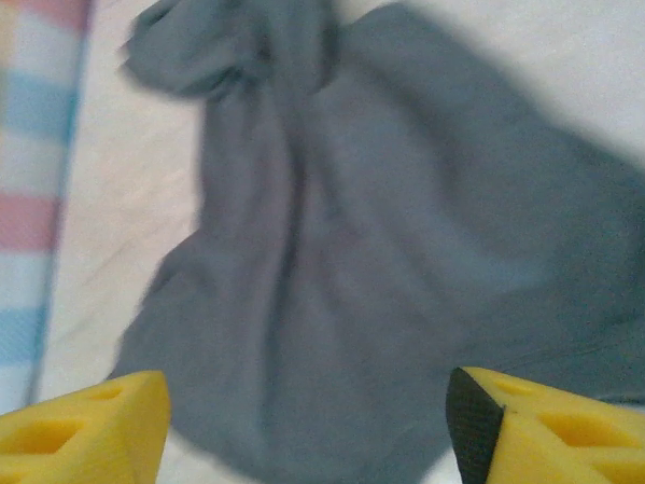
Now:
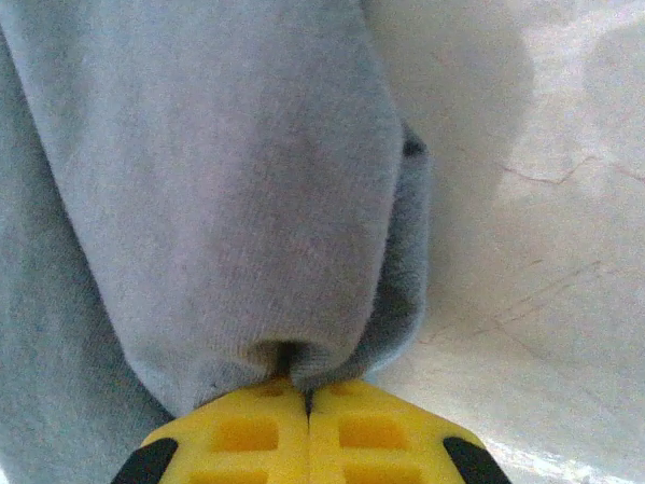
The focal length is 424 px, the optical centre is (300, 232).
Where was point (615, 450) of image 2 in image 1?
[599, 70]
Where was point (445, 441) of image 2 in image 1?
on the gripper
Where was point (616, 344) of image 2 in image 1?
[608, 30]
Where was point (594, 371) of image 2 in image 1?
[598, 42]
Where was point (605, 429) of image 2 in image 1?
[597, 63]
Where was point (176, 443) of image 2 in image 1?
on the gripper
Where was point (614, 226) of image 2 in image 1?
out of view
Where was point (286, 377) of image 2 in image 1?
on the gripper
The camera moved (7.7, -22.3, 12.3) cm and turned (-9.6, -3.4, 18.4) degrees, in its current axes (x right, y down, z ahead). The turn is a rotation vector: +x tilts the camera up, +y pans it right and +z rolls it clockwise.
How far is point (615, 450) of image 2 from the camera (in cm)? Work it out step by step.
Same point in image 1: (599, 70)
Lens distortion: small
With the camera's turn undone = (599, 70) rotated by (9.6, 3.4, -18.4) degrees = (583, -135)
Shift in y = -135 − 450 = -585 px
Pixels from centre = -135 − 232 = -367 px
Depth = (focal length × move down − pixels from centre × move ahead) ÷ shift = (424 × (-22.3) − (-367) × 12.3) ÷ (-585) = (-9455.2 − (-4514.1)) ÷ (-585) = -4941.1 ÷ (-585) = 8.4 cm
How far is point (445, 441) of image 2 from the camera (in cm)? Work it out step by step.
Same point in image 1: it moves with the camera, so can't triangulate
Depth by eye ≈ 6.1 cm
